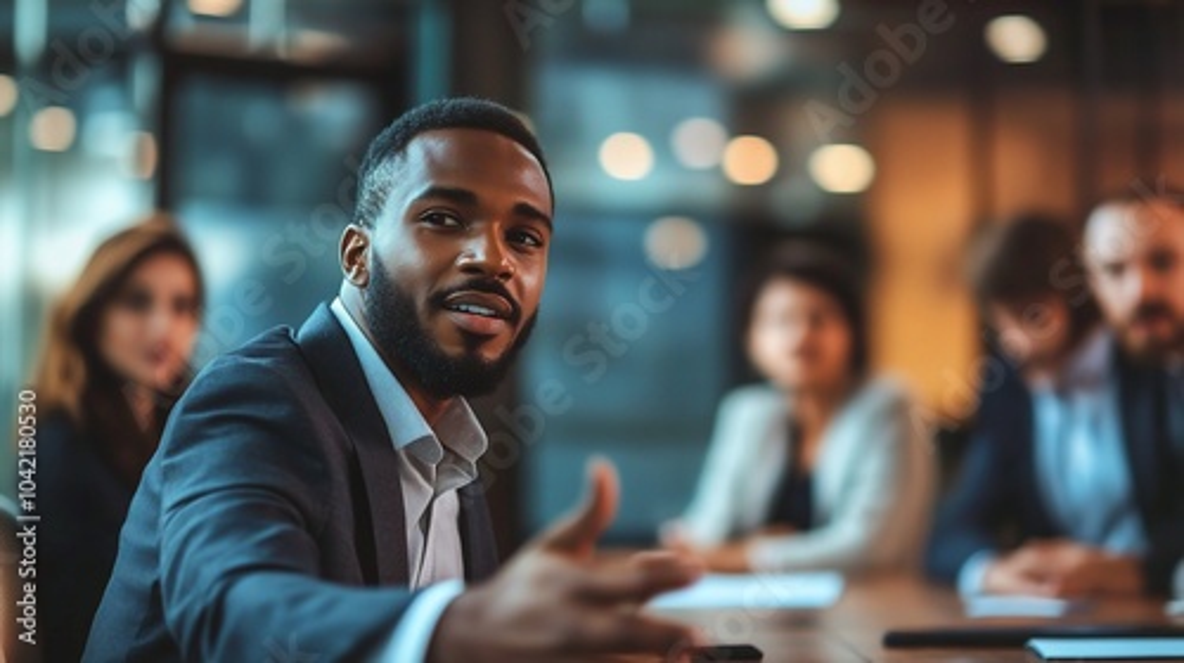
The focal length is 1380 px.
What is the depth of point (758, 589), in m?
2.336
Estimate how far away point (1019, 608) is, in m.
2.160
